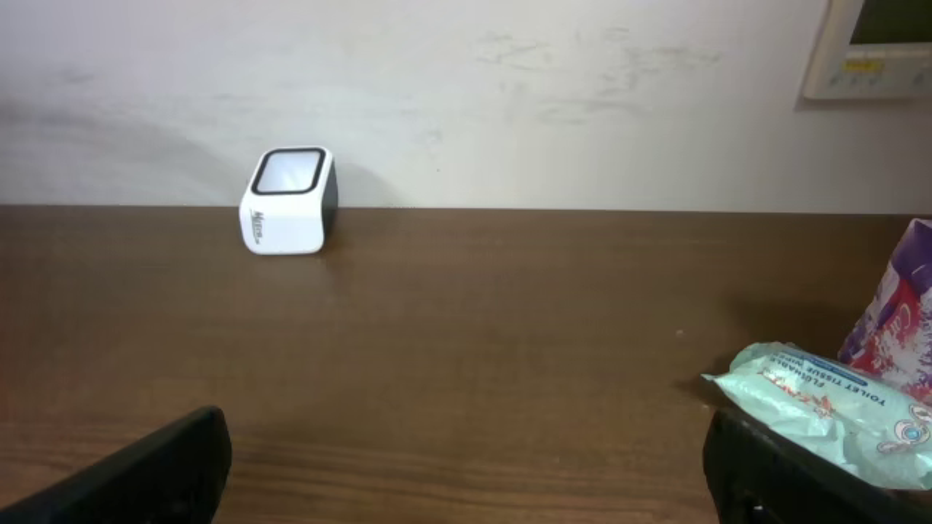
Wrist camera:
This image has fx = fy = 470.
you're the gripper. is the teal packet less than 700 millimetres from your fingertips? yes
